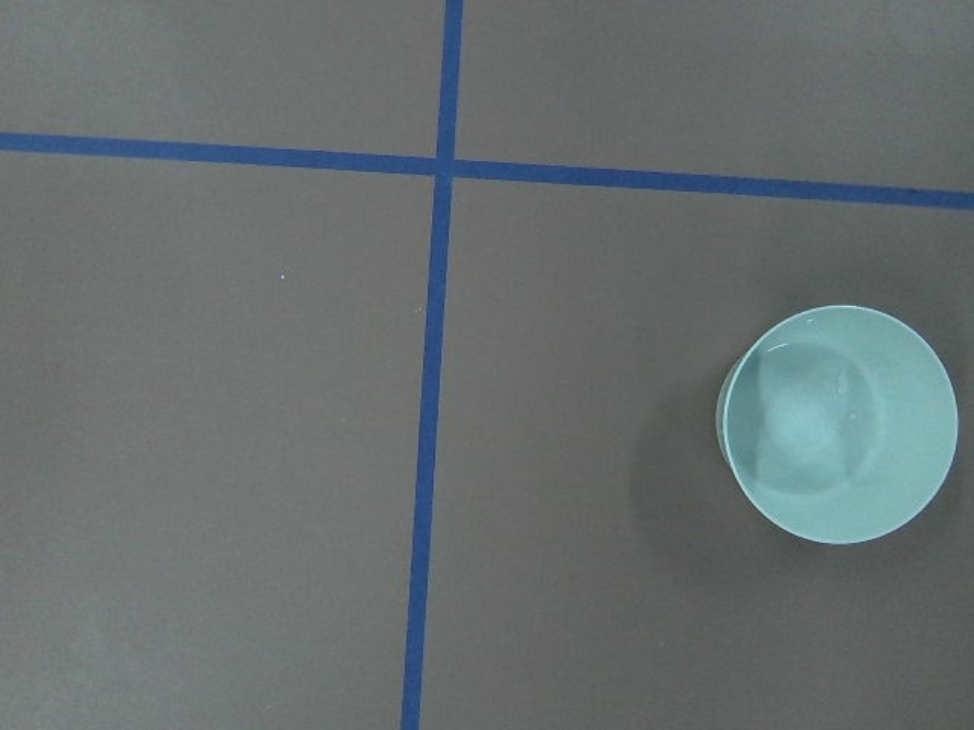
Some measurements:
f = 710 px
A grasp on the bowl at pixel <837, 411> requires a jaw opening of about 11.9 centimeters.
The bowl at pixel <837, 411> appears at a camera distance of 39.7 centimeters.
